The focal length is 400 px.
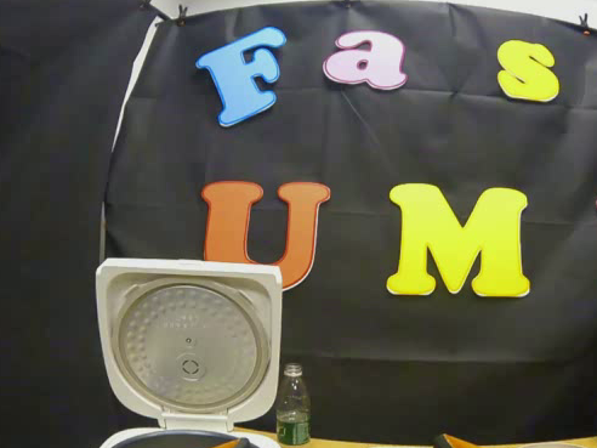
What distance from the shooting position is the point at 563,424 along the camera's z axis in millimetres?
642

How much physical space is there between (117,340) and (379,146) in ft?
2.510

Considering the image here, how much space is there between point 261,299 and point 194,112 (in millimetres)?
836

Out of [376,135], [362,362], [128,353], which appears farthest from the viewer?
[376,135]

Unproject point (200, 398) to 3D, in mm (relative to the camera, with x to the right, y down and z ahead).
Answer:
(-132, 241, 431)

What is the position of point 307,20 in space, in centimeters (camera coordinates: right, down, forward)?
(-0.2, -73.9, 107.7)

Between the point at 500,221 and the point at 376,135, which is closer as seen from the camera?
the point at 500,221

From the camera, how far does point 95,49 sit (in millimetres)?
933

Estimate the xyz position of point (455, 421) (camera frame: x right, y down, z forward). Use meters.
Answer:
(0.346, 0.505, 0.715)

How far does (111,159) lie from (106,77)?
0.950 feet

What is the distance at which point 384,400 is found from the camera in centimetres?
76.9

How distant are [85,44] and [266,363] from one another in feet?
3.634

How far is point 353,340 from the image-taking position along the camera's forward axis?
32.48 inches

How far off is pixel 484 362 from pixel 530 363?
0.115 m

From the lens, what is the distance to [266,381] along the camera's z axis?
1.446ft

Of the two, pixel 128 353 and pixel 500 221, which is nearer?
pixel 128 353

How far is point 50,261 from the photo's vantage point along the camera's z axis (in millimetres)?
816

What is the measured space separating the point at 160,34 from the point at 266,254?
3.211 feet

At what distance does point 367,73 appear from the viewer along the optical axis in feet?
3.236

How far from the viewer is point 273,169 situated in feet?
3.193

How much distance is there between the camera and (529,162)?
32.91 inches

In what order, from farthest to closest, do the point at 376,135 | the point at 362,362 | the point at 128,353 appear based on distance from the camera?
1. the point at 376,135
2. the point at 362,362
3. the point at 128,353

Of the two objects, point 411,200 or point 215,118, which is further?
point 215,118
